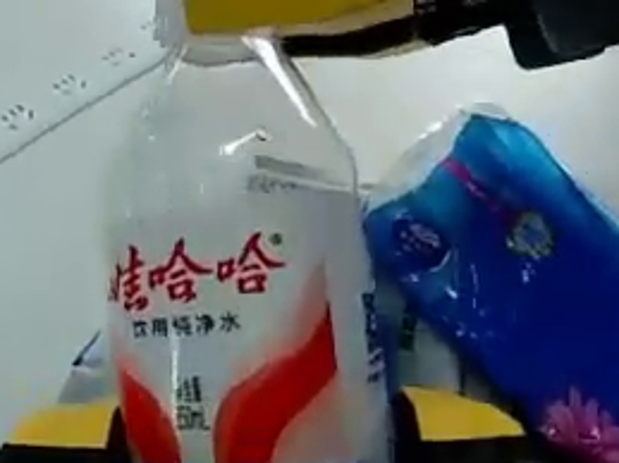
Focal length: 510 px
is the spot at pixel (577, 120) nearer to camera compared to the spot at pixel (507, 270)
No
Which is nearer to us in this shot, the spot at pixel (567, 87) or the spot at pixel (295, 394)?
spot at pixel (295, 394)
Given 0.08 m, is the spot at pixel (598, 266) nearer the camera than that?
No
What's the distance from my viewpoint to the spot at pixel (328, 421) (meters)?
0.087
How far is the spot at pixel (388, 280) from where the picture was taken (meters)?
0.188
